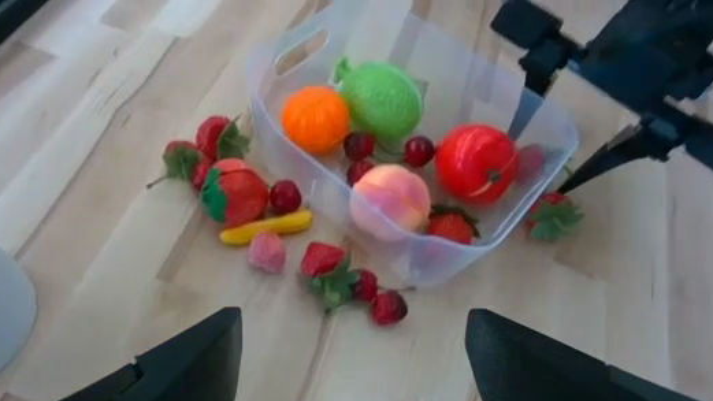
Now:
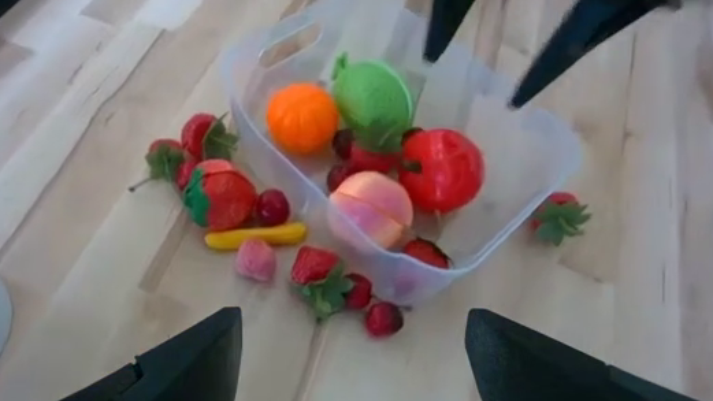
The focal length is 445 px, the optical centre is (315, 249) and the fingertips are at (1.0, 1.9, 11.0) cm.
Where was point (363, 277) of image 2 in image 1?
[368, 271]
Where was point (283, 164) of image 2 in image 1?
[304, 162]
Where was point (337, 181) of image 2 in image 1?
[358, 174]
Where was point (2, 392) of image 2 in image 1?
[27, 378]
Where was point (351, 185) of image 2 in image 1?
[374, 176]
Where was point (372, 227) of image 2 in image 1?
[396, 214]
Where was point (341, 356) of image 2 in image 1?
[348, 345]
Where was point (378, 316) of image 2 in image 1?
[383, 306]
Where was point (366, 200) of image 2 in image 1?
[389, 189]
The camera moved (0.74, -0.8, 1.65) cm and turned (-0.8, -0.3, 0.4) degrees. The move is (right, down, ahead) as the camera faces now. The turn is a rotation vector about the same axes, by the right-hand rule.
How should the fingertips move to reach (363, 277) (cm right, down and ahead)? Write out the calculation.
In image 1: (368, 271)
Lens distortion: small
Corrected for the turn = (368, 271) rotated by (0.8, 0.3, -0.4) degrees = (370, 264)
Parallax in y = 264 − 277 = -13 px
Pixels from centre = 264 − 249 = 15 px
Depth = (focal length × move down − pixels from centre × move ahead) / parallax = (445 × (-0.8) − 15 × 1.65) / (-13) = (-356 − 24.75) / (-13) = -380.75 / (-13) = 29.3 cm
Right of the camera = (x − centre x) × depth / focal length = (363 − 315) × 29.3 / 445 = 3.2 cm
Down from the camera = (y − centre y) × depth / focal length = (277 − 249) × 29.3 / 445 = 1.8 cm
Offset = (right, down, depth) − fingertips = (3.2, 1.8, 29.3) − (1.0, 1.9, 11.0) = (2.2, -0.1, 18.3) cm
Between the fingers? no
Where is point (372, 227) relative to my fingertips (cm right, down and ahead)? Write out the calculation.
In image 1: (396, 214)
Lens distortion: too large to triangulate
Estimated depth ≈ 27.9 cm
Right of the camera = (x − centre x) × depth / focal length = (372 − 315) × 27.9 / 445 = 3.6 cm
Down from the camera = (y − centre y) × depth / focal length = (227 − 249) × 27.9 / 445 = -1.4 cm
Offset = (right, down, depth) − fingertips = (3.6, -1.4, 27.9) − (1.0, 1.9, 11.0) = (2.6, -3.3, 16.9) cm
Between the fingers? no
